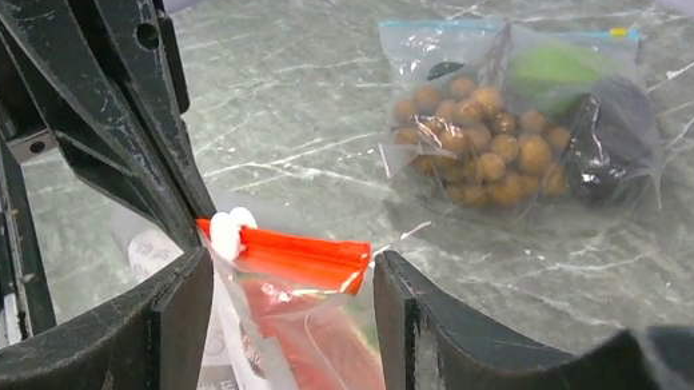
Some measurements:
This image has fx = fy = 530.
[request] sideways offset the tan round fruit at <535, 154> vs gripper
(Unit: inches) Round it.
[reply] About 7 in right.
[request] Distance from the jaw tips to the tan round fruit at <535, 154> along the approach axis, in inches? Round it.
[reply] 8 in along the approach axis.
